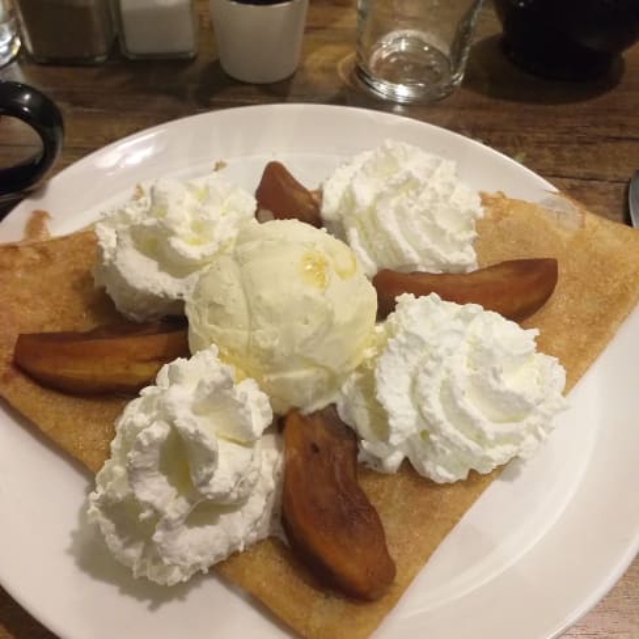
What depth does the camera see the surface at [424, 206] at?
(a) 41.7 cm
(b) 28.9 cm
a
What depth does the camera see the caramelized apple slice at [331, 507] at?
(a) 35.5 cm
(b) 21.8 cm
a
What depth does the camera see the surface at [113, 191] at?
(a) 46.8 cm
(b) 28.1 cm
a
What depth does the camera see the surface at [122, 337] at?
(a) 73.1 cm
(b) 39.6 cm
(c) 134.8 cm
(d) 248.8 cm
b
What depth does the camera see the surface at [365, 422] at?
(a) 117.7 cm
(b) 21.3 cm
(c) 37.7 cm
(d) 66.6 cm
c
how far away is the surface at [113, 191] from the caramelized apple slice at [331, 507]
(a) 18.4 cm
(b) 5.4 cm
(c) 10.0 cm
a
